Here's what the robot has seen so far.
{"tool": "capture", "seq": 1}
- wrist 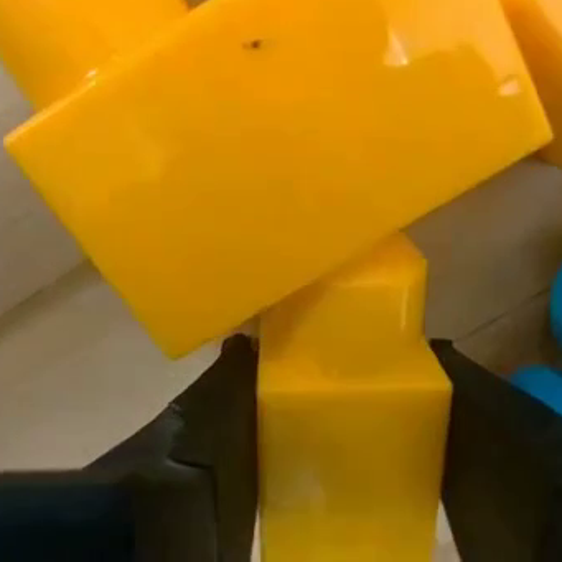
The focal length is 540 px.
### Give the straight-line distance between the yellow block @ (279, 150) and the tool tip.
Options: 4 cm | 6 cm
6 cm

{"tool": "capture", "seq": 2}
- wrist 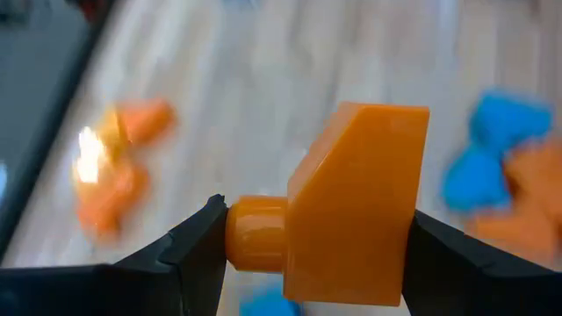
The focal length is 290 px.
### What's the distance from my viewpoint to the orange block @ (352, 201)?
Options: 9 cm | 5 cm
9 cm

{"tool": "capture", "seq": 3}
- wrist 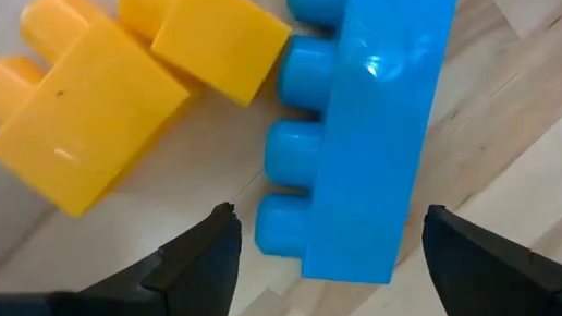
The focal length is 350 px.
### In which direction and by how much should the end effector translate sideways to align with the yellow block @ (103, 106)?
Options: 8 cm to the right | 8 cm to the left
8 cm to the left

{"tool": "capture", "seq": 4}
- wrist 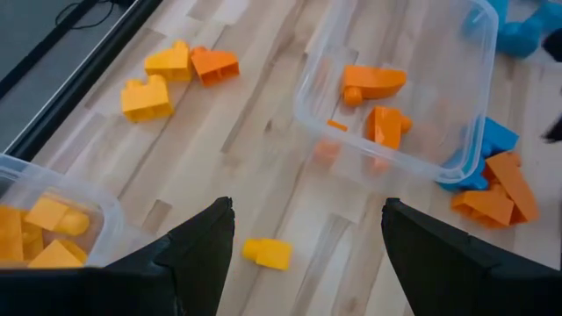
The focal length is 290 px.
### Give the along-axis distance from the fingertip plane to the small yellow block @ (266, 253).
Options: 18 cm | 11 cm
18 cm

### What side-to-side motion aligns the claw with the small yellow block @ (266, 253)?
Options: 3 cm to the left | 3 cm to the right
3 cm to the left

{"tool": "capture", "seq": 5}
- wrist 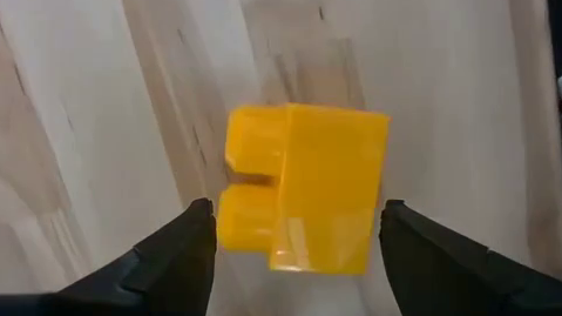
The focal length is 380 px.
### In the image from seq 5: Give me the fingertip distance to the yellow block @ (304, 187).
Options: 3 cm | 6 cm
3 cm

